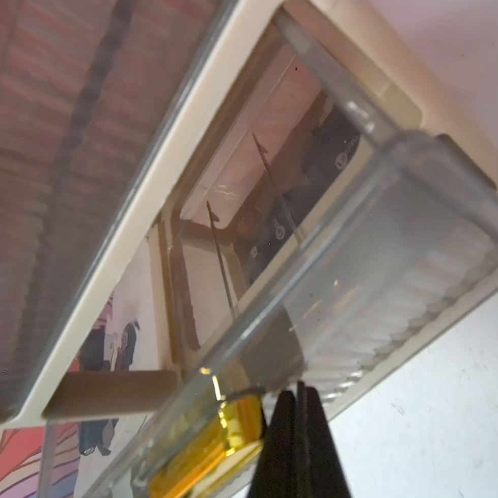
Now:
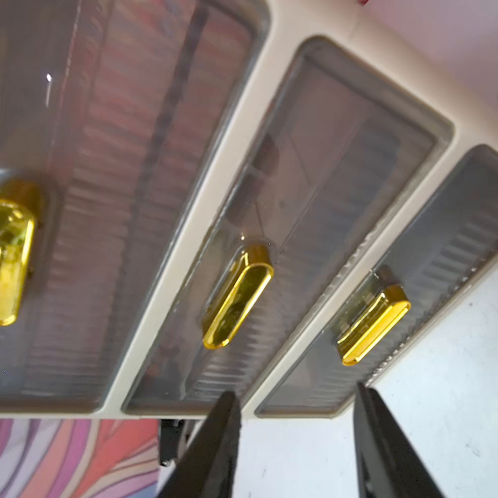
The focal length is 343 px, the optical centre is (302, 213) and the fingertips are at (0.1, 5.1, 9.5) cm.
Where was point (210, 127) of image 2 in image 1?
[166, 88]
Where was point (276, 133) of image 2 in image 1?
[242, 104]
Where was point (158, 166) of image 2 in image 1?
[90, 129]
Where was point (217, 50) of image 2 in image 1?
out of view
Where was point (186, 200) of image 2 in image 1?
[134, 173]
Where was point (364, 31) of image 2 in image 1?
[346, 0]
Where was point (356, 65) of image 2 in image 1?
[336, 37]
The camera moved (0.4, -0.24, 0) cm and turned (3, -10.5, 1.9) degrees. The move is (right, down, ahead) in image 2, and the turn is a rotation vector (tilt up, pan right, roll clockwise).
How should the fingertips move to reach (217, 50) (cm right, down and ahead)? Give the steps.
Match in image 1: out of view, so can't triangulate
Depth by eye ≈ 9.2 cm
Right of the camera ≈ -2.3 cm
Down from the camera ≈ -4.1 cm
From the fingertips = (right, down, depth) - fingertips = (-2.3, -4.1, 9.2) - (0.1, 5.1, 9.5) = (-2.4, -9.2, -0.3) cm
Between the fingers? no
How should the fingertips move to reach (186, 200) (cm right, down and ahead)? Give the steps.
Match in image 1: (134, 173)
Lens distortion: small, but non-square pixels can throw off triangulation
Depth by eye ≈ 11.5 cm
Right of the camera = (x - centre x) · depth / focal length = (186 - 302) · 11.5 / 343 = -3.9 cm
Down from the camera = (y - centre y) · depth / focal length = (200 - 213) · 11.5 / 343 = -0.4 cm
From the fingertips = (right, down, depth) - fingertips = (-3.9, -0.4, 11.5) - (0.1, 5.1, 9.5) = (-4.0, -5.5, 2.0) cm
Between the fingers? no
